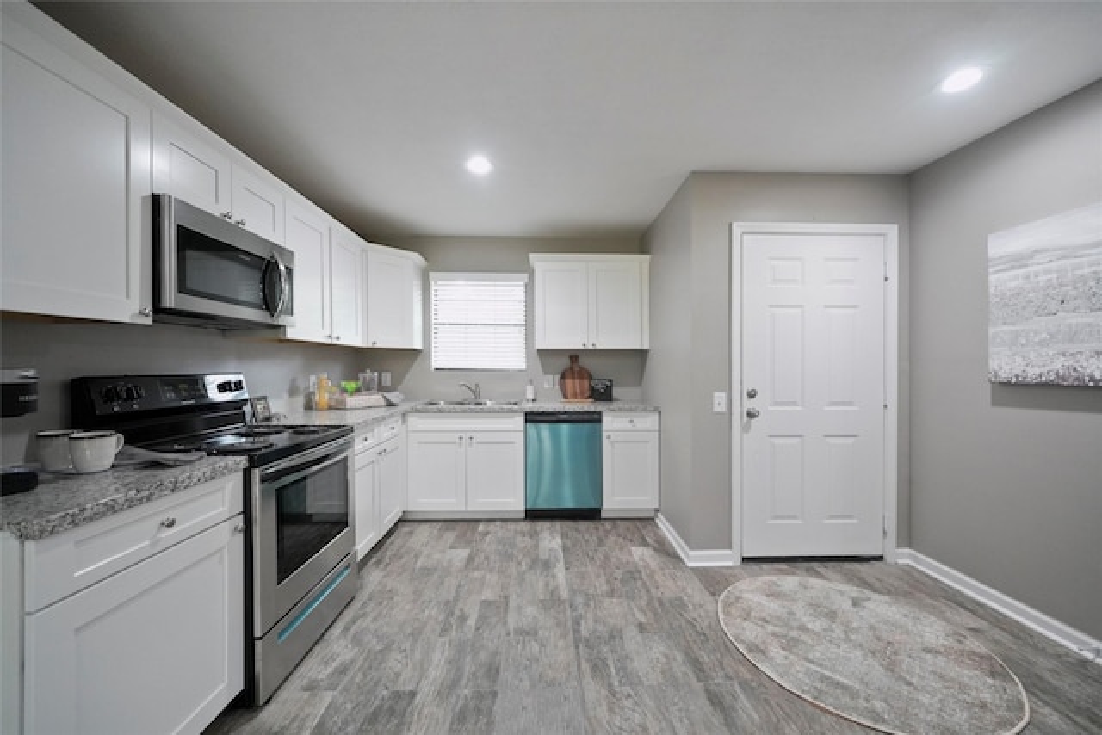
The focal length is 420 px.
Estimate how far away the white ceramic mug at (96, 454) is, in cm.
128.4
